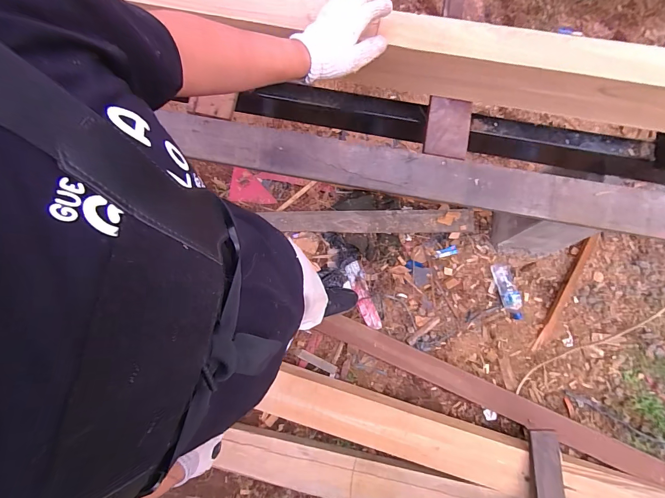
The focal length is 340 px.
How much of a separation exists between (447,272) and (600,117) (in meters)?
0.824

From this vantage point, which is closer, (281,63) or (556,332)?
(281,63)

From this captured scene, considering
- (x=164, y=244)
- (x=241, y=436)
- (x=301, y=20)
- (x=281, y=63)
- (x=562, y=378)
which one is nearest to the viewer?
(x=164, y=244)

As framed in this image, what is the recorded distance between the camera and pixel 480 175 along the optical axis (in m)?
0.695

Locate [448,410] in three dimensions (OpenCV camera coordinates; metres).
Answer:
(0.451, 0.632, 1.336)

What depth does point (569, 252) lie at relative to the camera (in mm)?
1483

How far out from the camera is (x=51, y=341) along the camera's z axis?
6.46 inches

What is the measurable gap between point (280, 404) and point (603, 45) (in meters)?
1.280

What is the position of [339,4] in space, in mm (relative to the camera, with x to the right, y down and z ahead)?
(12, -392, 548)

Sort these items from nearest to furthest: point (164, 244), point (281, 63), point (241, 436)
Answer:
point (164, 244), point (281, 63), point (241, 436)

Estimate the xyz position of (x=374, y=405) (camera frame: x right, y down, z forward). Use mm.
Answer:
(147, 547, 1198)

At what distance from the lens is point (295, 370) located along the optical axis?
1265mm

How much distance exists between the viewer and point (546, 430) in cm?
119.0

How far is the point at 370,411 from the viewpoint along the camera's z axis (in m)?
1.190

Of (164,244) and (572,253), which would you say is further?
(572,253)

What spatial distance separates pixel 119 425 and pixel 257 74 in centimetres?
42.8

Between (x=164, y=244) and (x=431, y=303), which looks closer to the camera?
(x=164, y=244)

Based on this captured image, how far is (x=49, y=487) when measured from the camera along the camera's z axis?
0.169 m

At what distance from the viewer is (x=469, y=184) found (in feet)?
2.298

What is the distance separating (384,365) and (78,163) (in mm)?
1335

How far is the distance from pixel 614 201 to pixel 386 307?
2.784ft

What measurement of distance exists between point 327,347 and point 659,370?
1.361m

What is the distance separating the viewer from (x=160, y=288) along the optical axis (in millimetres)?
185
